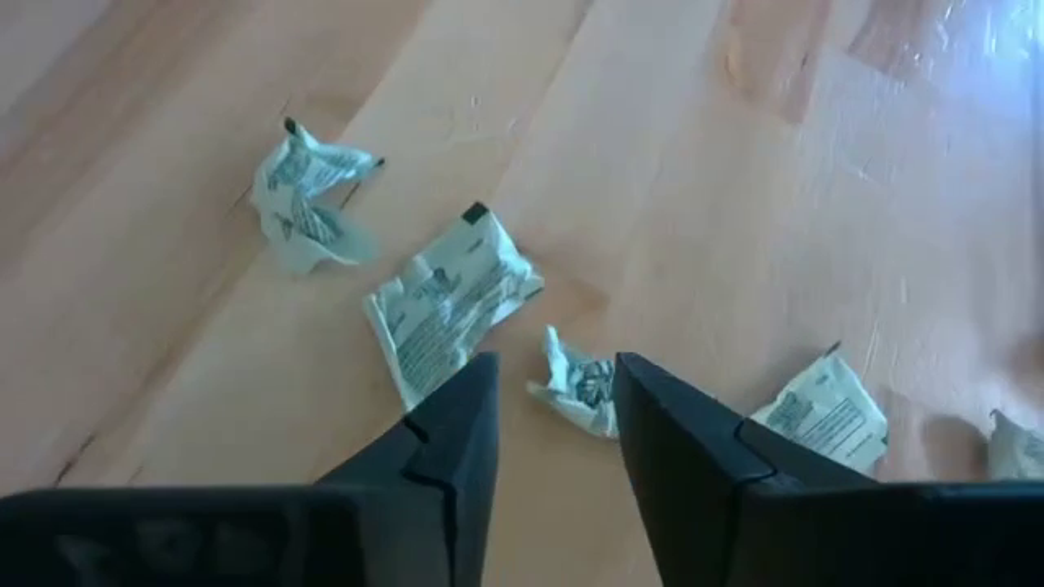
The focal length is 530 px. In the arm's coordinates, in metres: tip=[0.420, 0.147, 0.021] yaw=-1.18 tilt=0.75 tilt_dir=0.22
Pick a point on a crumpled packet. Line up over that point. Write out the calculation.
Crumpled packet: pixel (575, 380)
Spot straight below the gripper: (552, 396)
Error right in the picture ≈ 0.006 m
Error up in the picture ≈ 0.004 m
Picture right, in the arm's axes = (cos(yaw), sin(yaw)) = (cos(-1.18), sin(-1.18)) = (0.381, -0.925)
Picture up, in the arm's axes = (-sin(yaw), cos(yaw)) = (0.925, 0.381)
Move = error right × picture right + error up × picture up = 0.006 × (0.381, -0.925) + 0.004 × (0.925, 0.381) = (0.006, -0.004) m
Goal = tip + move = (0.420, 0.147) + (0.006, -0.004) = (0.426, 0.143) m
Length of the move = √(0.006² + (-0.004)²) = 0.007 m
Lined up to begin with (within 0.02 m)? 0.007 < 0.02, so yes
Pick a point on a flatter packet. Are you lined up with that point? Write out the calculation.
Flatter packet: pixel (444, 307)
Spot straight below the gripper: (552, 396)
Error right in the picture ≈ -0.026 m
Error up in the picture ≈ 0.021 m
Picture right, in the arm's axes = (cos(yaw), sin(yaw)) = (cos(-1.18), sin(-1.18)) = (0.381, -0.925)
Picture up, in the arm's axes = (-sin(yaw), cos(yaw)) = (0.925, 0.381)
Move = error right × picture right + error up × picture up = -0.026 × (0.381, -0.925) + 0.021 × (0.925, 0.381) = (0.010, 0.032) m
Goal = tip + move = (0.420, 0.147) + (0.010, 0.032) = (0.430, 0.179) m
Length of the move = √(0.010² + 0.032²) = 0.034 m
Lined up (within 0.02 m)? 0.034 ≥ 0.02, so no
